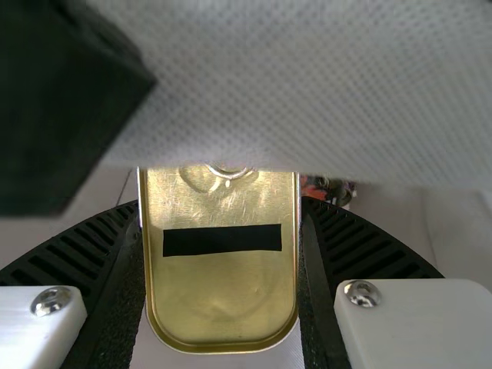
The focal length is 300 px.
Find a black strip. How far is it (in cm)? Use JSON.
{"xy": [192, 241], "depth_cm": 10.4}
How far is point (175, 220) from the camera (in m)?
0.104
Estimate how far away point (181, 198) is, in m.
0.103
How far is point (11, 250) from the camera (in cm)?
30.4
